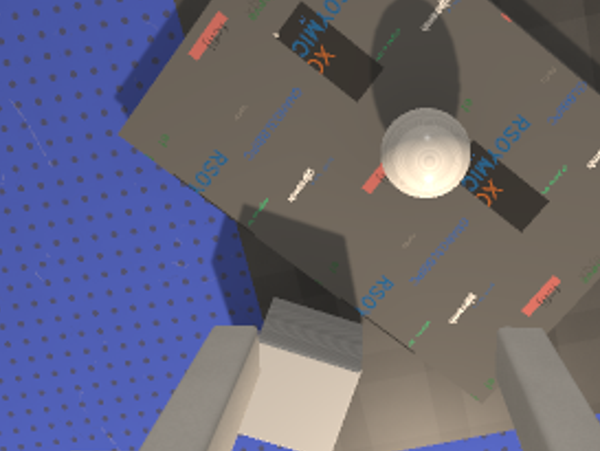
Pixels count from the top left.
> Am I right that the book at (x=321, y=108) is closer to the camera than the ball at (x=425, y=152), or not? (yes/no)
no
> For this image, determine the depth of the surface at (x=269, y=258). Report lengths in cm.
about 32.3 cm
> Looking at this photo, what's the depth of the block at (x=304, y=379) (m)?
about 0.285 m
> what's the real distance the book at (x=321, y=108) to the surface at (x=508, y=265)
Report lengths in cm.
about 12.0 cm
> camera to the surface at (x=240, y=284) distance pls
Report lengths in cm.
about 33.0 cm
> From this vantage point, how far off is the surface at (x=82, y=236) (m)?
about 0.332 m
